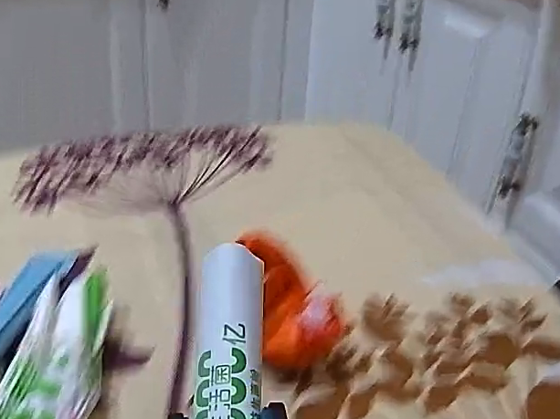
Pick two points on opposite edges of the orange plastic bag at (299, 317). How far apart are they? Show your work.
True size ≈ 5.1 cm
Edge pixels: (283, 243), (311, 370)
Apparent size = √((311 − 283)² + (370 − 243)²) = 130 px
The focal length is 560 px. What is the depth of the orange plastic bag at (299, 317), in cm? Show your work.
Distance = focal length × true size ÷ apparent size = 560 × 5.1 ÷ 130 = 22.0 cm
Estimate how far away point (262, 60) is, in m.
1.113
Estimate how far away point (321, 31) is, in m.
1.055
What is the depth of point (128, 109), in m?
1.093
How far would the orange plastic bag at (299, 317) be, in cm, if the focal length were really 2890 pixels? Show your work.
Distance = focal length × true size ÷ apparent size = 2890 × 5.1 ÷ 130 = 113.4 cm
